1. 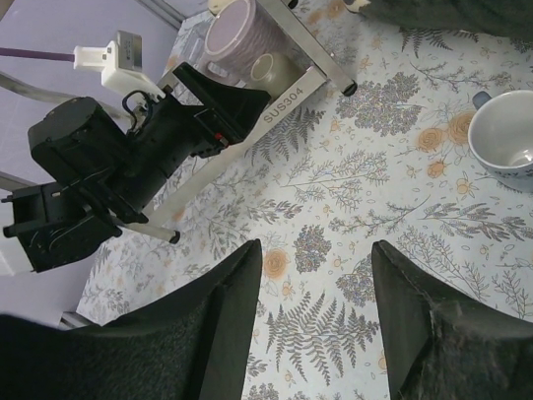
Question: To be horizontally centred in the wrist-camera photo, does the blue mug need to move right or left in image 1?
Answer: Left

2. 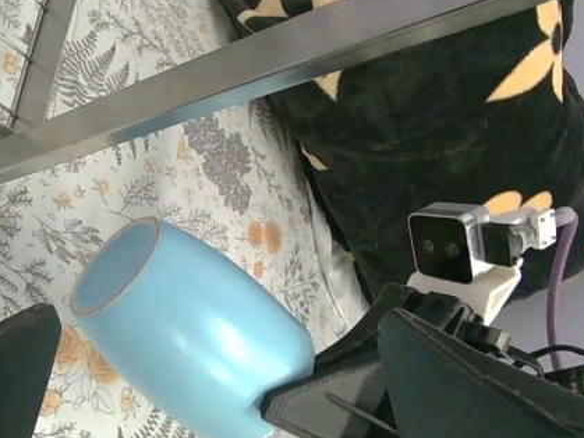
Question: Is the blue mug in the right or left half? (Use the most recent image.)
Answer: Left

